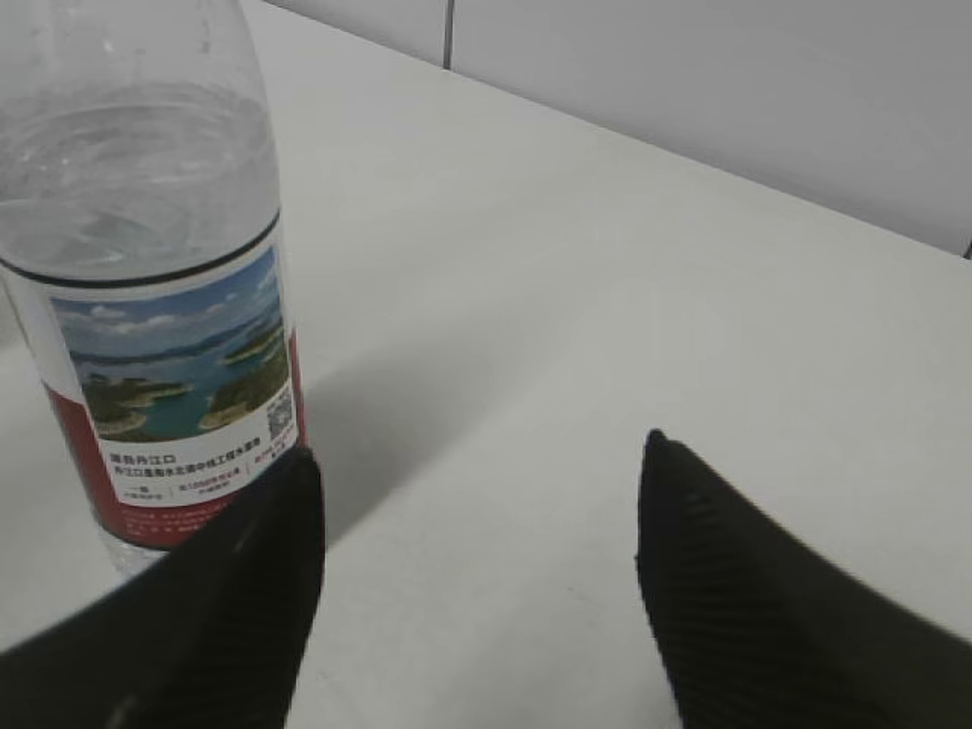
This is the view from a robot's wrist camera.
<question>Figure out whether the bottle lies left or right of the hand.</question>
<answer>Left.</answer>
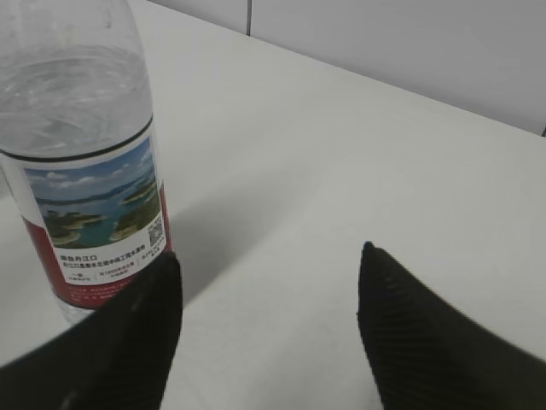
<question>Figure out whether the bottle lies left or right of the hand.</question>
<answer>Left.</answer>
